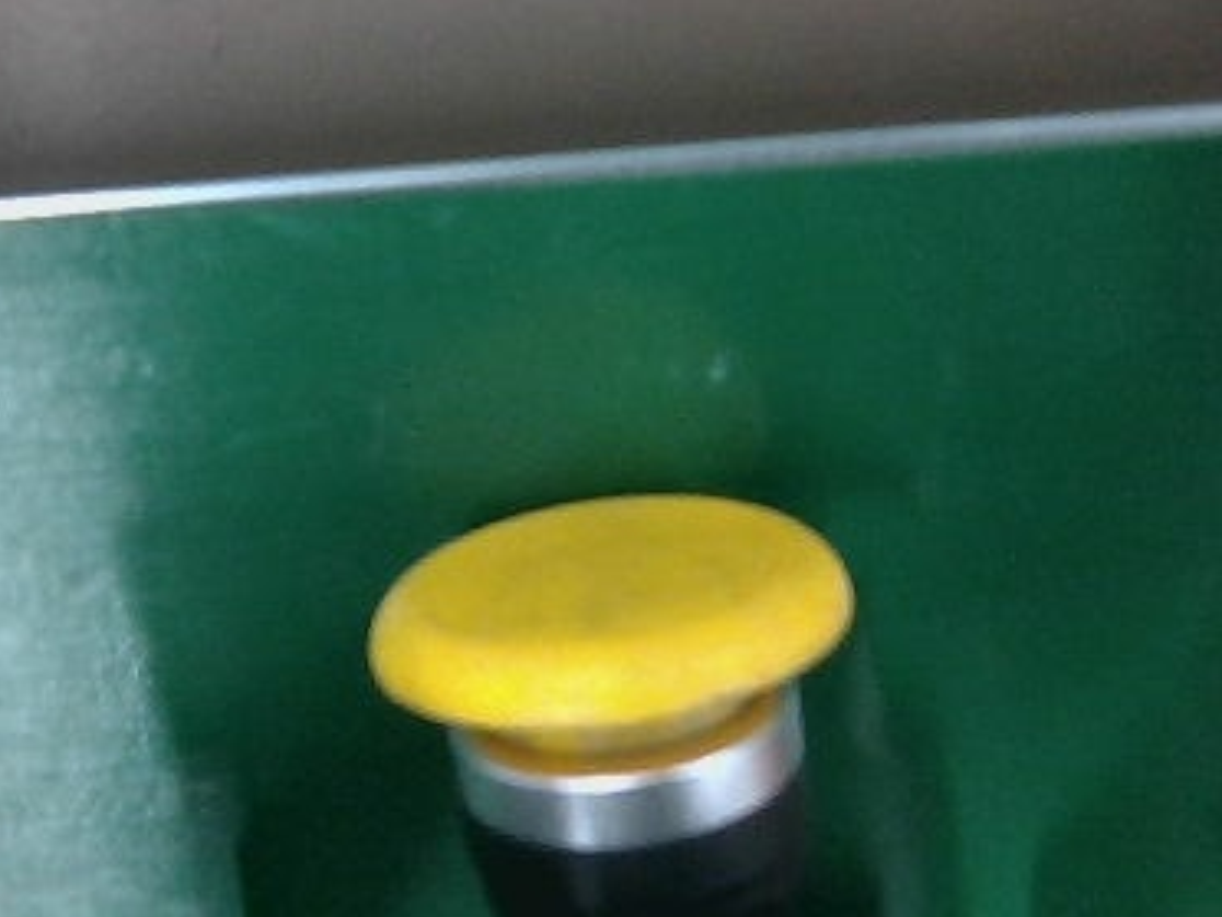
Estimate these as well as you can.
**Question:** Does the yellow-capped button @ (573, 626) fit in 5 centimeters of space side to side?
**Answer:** Yes.

